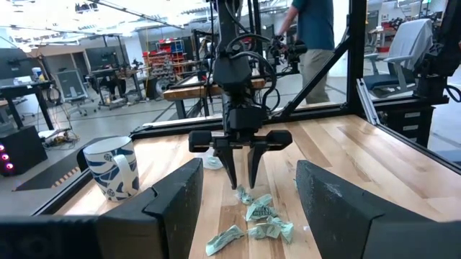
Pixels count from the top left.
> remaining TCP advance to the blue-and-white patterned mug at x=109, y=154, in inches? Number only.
10.6
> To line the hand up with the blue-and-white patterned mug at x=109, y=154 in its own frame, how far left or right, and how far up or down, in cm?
22.4 left / 11.9 down
